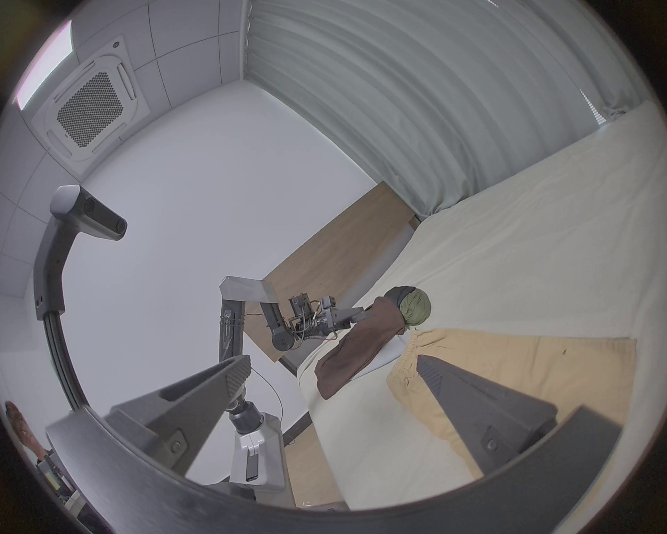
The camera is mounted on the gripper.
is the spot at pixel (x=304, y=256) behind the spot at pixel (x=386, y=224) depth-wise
no
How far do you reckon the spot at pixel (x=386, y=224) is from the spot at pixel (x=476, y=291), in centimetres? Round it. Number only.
98
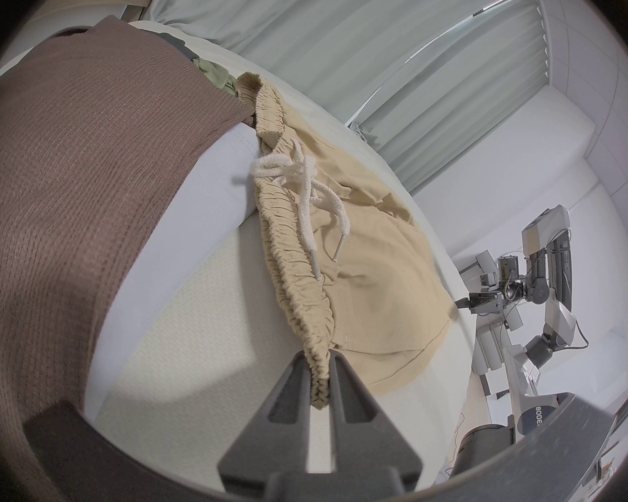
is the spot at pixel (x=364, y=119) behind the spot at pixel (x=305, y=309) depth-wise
yes
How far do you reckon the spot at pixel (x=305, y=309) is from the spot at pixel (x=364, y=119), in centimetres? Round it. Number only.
159
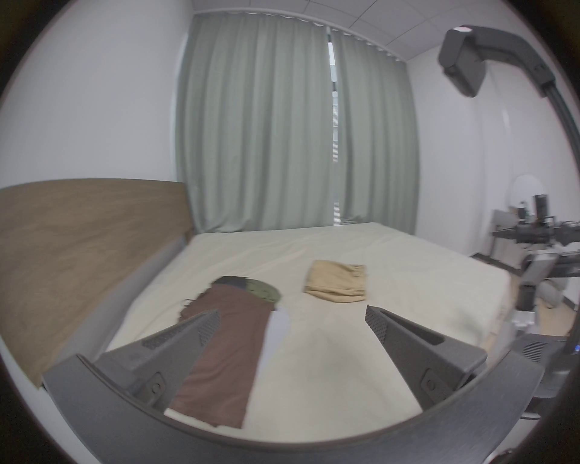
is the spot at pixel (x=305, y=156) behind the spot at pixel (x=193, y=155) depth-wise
yes
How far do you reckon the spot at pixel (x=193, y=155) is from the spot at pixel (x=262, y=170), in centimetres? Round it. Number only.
63
